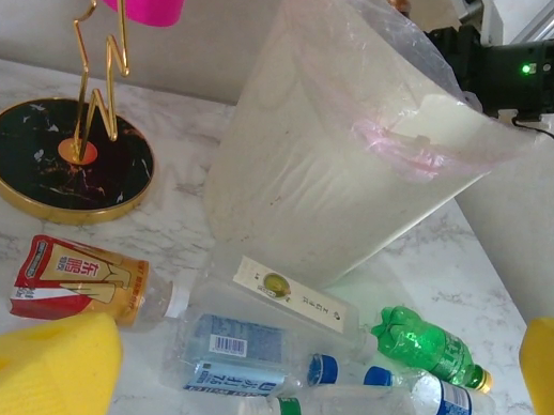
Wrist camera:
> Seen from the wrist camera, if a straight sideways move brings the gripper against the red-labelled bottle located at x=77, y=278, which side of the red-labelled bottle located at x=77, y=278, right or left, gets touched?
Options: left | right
right
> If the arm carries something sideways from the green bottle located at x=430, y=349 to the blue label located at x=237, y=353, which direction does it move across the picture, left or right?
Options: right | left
left
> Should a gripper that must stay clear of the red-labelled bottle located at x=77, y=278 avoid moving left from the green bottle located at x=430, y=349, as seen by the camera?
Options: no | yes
yes
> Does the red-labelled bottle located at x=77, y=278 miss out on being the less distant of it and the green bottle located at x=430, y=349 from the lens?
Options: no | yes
no
